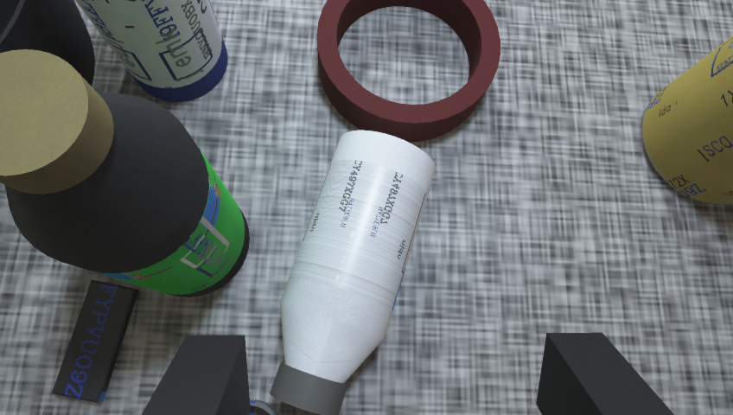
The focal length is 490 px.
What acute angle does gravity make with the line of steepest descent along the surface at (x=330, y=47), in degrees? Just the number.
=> 90
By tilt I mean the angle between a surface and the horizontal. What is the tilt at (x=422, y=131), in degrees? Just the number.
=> 90
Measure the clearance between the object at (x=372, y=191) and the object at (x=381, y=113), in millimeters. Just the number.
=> 19
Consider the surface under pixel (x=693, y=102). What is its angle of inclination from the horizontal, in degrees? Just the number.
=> 90
